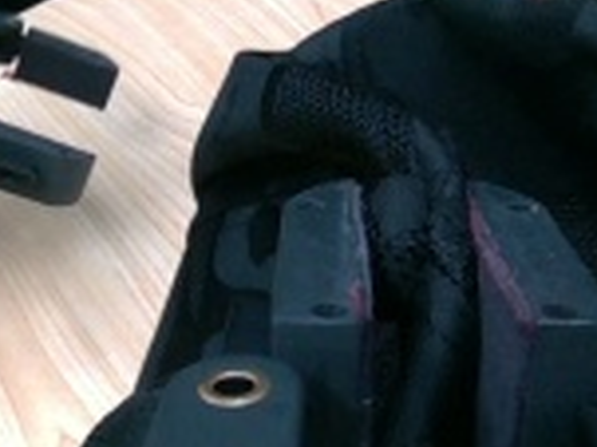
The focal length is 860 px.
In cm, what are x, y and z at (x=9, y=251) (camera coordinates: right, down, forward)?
(-12.8, 1.2, 38.5)

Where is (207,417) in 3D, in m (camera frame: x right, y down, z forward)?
(-0.007, 0.015, 0.068)

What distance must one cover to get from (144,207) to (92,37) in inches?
6.60

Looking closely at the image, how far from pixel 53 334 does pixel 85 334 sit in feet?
0.046

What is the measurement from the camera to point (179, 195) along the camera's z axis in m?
0.385

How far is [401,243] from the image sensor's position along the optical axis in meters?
0.101

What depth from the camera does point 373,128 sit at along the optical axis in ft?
0.403

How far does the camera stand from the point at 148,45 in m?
0.486

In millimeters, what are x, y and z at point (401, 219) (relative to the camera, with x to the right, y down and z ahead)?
(13, 0, 105)

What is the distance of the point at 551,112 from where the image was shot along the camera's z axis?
0.425ft

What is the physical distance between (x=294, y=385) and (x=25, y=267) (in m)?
0.326

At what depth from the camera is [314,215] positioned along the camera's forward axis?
0.099m

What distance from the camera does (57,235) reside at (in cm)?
38.5

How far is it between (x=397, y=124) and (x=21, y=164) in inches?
9.90

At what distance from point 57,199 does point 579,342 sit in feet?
1.003

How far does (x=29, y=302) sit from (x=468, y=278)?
0.969 feet

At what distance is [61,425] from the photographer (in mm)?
310

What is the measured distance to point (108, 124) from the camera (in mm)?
439
